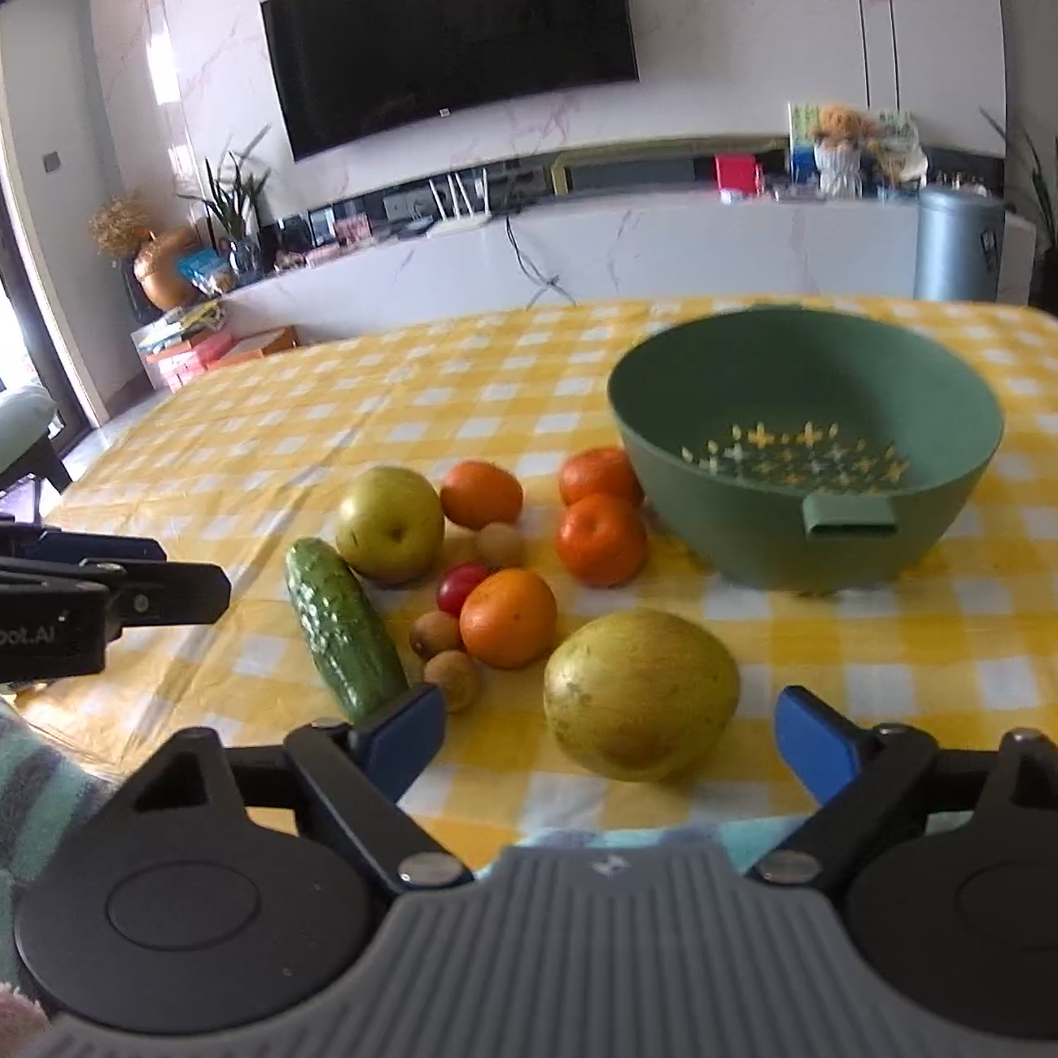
In a mirror-image copy of the picture, is the yellow fruit at <641, 692> farther left than the cucumber at <351, 648>? Answer: yes
If the two objects switched spots, which would shift right in the camera's view, the yellow fruit at <641, 692> or the cucumber at <351, 648>? Answer: the cucumber
